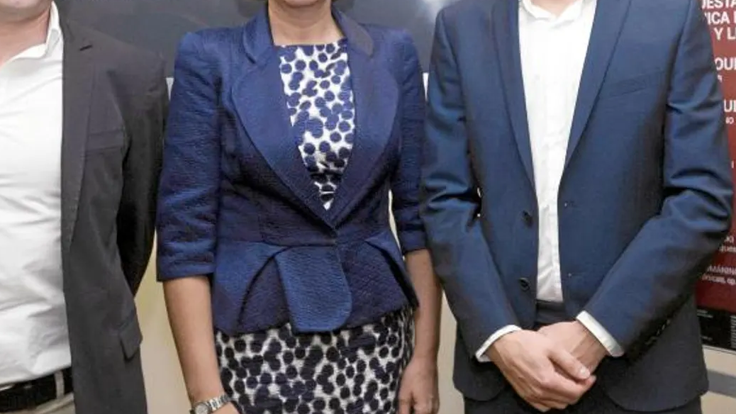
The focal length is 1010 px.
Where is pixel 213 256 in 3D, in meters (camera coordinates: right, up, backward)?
(-0.29, -0.09, -1.90)

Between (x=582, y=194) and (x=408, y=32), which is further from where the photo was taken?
(x=408, y=32)

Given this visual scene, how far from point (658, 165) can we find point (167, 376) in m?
1.84

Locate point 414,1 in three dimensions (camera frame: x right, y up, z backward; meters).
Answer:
(0.12, 0.51, -2.50)

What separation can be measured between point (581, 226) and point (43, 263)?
0.92 meters

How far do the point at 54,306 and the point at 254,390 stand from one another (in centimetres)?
39

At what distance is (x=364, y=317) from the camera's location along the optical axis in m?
1.88

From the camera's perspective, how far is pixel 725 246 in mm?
2142

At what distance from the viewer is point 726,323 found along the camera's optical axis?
7.11ft

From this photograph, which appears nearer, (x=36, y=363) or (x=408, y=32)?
(x=36, y=363)

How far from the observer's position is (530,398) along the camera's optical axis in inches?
68.8

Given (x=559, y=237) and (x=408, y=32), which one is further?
(x=408, y=32)

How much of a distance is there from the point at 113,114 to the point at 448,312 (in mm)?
1836

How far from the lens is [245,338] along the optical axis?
1870 millimetres

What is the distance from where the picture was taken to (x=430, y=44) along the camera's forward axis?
2539 millimetres

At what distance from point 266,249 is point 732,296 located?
997 millimetres

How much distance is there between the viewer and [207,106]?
1.87 m

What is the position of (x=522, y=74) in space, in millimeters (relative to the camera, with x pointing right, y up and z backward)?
(277, 239, -1809)

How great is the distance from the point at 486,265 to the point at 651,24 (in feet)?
1.67

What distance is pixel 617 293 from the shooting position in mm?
1691

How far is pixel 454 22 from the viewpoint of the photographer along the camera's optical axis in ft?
6.28
